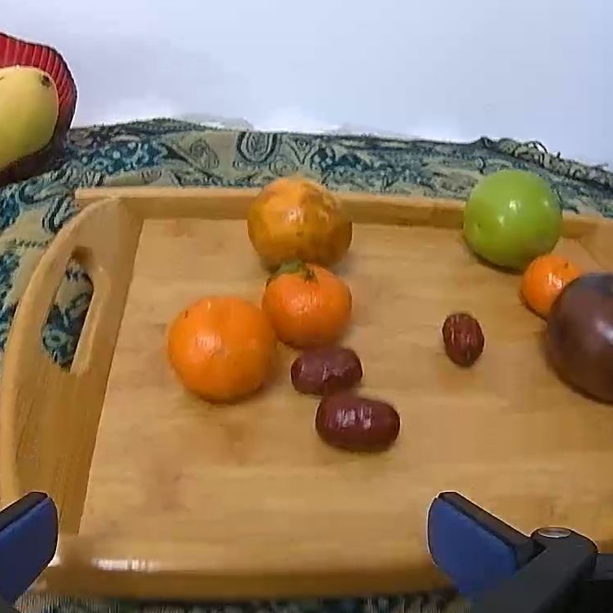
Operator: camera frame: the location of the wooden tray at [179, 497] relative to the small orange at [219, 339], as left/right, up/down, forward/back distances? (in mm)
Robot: Left by 14 mm; down by 55 mm; back by 19 mm.
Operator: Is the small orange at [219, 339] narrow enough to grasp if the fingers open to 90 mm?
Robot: Yes.
